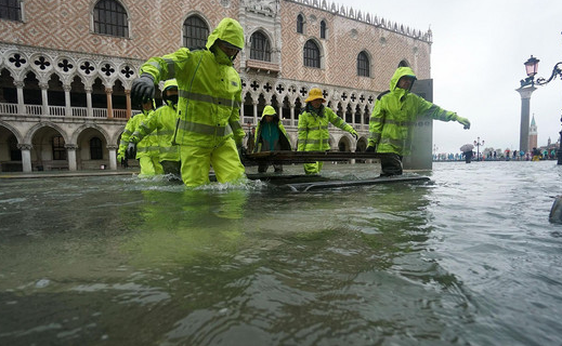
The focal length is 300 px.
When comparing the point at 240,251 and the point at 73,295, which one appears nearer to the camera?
the point at 73,295

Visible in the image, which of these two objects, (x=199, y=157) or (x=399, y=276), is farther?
(x=199, y=157)

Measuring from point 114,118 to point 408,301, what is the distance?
20100 mm

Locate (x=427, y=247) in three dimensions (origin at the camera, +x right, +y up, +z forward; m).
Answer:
(0.66, -0.33, 1.35)

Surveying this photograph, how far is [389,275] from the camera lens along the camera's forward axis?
103cm

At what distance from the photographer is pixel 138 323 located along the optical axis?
731 millimetres

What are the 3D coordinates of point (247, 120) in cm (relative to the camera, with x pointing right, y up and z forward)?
(-252, 395, 2251)

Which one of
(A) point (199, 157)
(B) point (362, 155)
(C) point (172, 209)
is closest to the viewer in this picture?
(C) point (172, 209)

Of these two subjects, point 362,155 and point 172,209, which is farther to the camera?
point 362,155

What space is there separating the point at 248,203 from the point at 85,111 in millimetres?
19168

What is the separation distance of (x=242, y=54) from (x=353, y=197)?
19714mm

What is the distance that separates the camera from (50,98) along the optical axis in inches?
733

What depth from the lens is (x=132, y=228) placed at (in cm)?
177

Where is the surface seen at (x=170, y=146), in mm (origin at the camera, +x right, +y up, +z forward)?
(-2167, 522, 5896)

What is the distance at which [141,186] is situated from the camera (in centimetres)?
487

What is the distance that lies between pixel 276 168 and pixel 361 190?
5226 millimetres

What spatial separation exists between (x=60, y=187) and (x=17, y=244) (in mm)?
4541

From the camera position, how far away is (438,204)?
2.57 metres

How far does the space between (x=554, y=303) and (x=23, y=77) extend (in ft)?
69.3

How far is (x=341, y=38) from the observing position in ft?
83.4

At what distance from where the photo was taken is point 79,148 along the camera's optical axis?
63.4ft

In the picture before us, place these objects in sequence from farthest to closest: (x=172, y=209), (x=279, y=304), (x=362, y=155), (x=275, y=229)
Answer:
(x=362, y=155), (x=172, y=209), (x=275, y=229), (x=279, y=304)

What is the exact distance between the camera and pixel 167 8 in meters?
18.6
